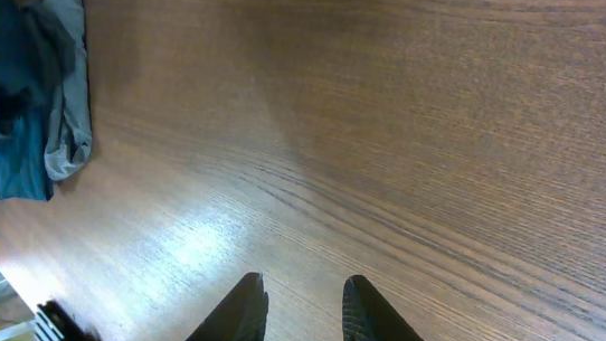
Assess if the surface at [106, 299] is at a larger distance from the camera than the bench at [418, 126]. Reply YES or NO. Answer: YES.
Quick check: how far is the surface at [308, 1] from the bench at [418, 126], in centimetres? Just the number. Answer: 13.9
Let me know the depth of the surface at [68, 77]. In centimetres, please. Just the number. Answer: 49.6
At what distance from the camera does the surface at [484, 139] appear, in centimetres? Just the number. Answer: 22.5
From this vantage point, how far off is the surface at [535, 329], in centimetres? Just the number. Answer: 21.7
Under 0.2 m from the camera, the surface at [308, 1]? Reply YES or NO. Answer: NO.
